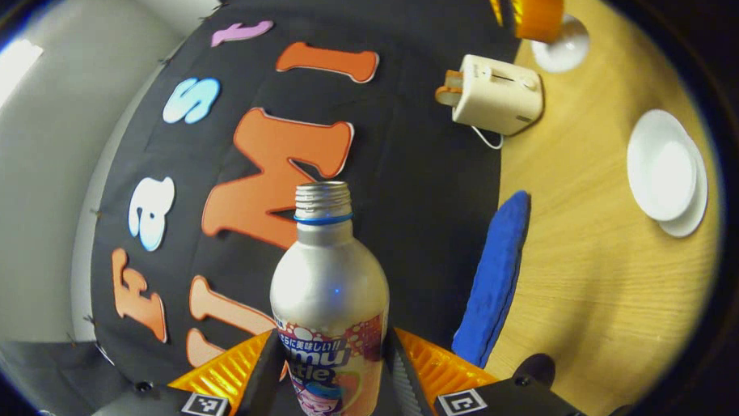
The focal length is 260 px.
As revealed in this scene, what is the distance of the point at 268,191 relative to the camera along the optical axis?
55.3 cm

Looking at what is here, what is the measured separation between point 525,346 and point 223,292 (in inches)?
23.48

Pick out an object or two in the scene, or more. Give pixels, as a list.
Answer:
- open white teacup [658, 165]
- silver water bottle [328, 282]
- lid [561, 46]

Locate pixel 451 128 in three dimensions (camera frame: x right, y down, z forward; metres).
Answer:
(0.212, -0.227, 0.606)

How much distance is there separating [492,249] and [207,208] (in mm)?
647

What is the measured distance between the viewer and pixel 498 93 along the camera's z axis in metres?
0.388

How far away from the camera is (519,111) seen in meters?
0.398

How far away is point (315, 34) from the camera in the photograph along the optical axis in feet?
1.906

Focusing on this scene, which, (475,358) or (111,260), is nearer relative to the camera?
(475,358)

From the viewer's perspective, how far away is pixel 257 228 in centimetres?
52.6

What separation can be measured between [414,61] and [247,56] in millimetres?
515

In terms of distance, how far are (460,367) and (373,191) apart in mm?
503

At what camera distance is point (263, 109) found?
0.626 metres

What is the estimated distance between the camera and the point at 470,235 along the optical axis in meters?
0.557

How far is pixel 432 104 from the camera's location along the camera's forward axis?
59.5 centimetres

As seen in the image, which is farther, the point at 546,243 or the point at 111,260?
the point at 111,260

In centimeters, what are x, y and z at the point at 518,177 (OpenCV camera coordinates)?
(32.1, -7.6, 48.5)

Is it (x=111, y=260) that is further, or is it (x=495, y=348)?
(x=111, y=260)
